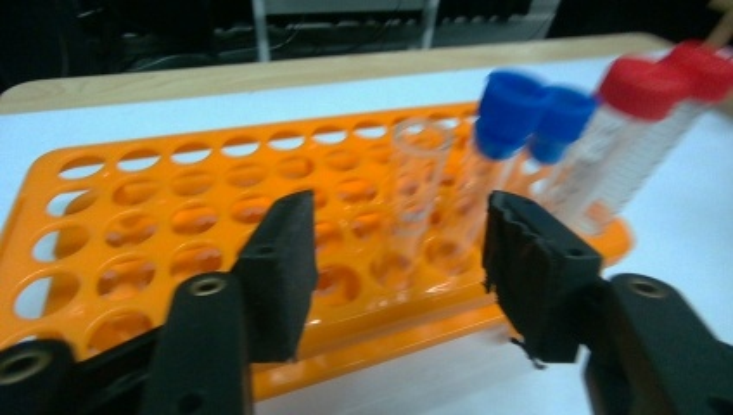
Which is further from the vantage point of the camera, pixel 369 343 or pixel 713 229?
pixel 713 229

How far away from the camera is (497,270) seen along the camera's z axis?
9.2cm

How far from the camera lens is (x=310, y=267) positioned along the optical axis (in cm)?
9.4

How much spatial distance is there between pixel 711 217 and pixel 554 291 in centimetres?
26.3

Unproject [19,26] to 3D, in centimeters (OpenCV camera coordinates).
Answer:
(-90.1, -47.2, 97.2)

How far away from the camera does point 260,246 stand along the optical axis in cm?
7.6

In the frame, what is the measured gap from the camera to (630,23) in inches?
43.09

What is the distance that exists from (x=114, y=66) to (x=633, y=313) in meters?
1.837

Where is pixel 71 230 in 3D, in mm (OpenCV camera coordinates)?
(-112, 9, 141)

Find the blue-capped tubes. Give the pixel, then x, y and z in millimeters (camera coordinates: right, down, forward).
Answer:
(509,111), at (34, -23, 88)

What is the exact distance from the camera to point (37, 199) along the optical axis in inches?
5.85

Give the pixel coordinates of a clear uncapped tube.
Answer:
(419, 185)

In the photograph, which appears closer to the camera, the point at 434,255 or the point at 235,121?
the point at 434,255

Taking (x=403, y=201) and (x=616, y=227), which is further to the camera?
(x=616, y=227)

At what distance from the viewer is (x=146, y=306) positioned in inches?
4.74

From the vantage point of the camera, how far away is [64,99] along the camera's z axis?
1.041 feet

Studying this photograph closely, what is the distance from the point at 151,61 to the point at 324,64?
1.566m

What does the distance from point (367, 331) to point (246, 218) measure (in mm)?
69

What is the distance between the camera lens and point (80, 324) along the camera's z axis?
11.5 centimetres
